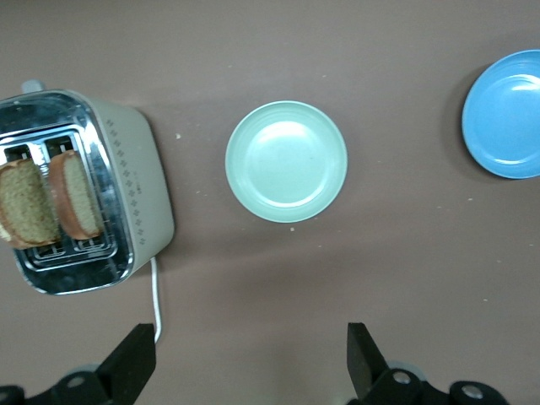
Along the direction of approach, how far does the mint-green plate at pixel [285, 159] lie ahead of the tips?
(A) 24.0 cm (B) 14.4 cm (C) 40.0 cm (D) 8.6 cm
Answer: (C) 40.0 cm
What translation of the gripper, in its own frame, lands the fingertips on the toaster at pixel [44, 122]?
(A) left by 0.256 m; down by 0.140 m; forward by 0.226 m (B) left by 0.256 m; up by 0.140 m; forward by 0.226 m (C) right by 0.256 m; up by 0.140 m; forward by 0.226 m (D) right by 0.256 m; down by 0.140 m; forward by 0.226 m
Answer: (B) left by 0.256 m; up by 0.140 m; forward by 0.226 m
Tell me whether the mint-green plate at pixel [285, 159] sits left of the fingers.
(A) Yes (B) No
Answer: (B) No
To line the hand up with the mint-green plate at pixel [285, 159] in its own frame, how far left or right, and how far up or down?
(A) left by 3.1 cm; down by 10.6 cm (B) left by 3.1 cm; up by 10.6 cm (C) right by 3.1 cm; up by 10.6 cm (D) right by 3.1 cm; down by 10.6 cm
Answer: (C) right by 3.1 cm; up by 10.6 cm
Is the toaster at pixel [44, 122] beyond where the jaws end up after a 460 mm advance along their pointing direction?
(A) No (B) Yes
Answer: (A) No
